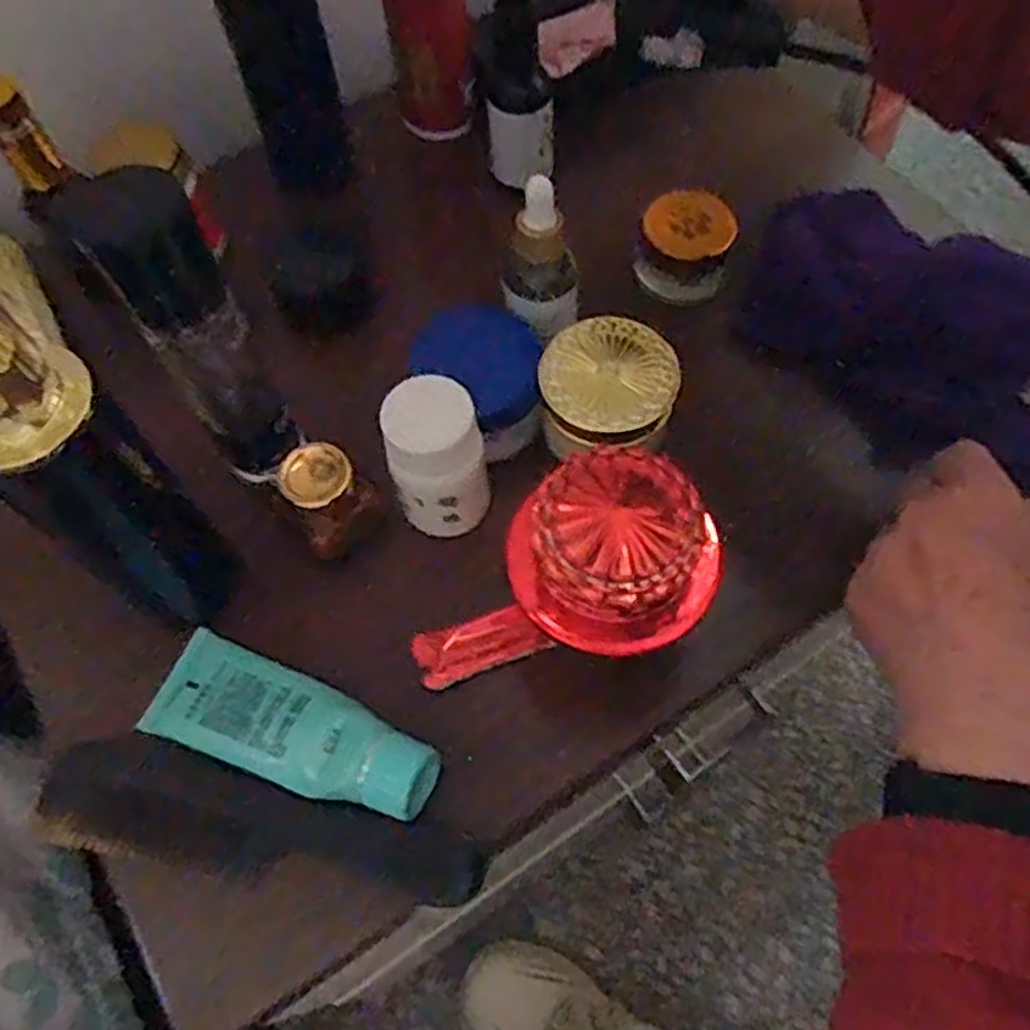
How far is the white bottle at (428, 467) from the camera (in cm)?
33.2
